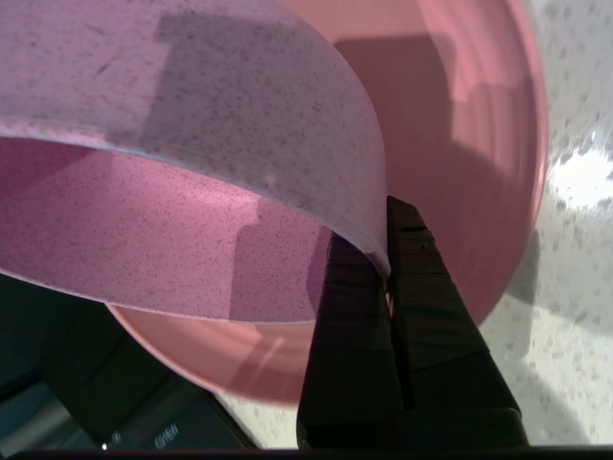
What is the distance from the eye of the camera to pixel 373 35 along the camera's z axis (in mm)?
158

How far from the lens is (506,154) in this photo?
0.14 metres

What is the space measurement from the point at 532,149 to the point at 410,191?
50 mm

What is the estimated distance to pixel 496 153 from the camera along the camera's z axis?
14.1 cm

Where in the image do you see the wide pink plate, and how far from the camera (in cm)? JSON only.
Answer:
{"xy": [469, 128], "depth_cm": 14.7}

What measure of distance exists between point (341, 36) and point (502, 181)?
0.08 metres

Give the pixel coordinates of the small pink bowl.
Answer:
(150, 128)

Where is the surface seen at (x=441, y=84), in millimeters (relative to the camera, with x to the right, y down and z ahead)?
(50, -54, 150)

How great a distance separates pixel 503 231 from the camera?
0.448 ft

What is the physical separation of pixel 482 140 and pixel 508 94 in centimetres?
1.8

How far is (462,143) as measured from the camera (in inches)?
5.93

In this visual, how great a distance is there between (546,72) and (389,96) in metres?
0.06

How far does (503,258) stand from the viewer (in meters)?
0.13

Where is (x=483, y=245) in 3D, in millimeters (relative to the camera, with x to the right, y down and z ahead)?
(64, 6, 145)

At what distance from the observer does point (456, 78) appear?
0.480 ft

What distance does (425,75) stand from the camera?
152 mm
